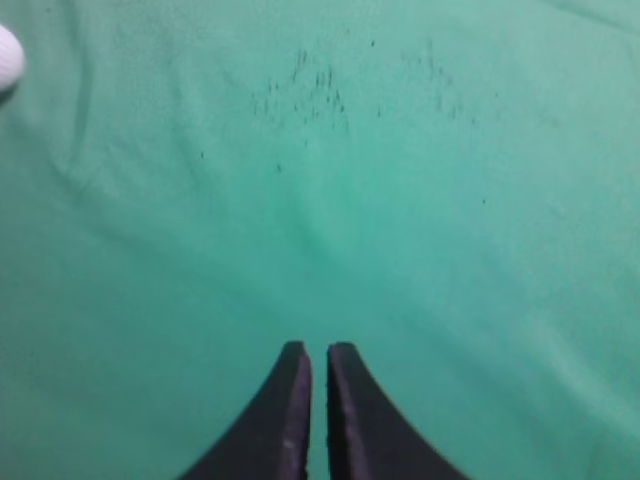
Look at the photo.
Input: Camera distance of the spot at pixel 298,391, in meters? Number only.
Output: 0.093
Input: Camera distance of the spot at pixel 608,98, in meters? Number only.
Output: 0.306
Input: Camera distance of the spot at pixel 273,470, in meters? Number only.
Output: 0.069
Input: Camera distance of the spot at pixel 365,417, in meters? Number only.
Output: 0.084
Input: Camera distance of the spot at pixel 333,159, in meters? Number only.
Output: 0.309
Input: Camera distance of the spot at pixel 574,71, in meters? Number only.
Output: 0.309
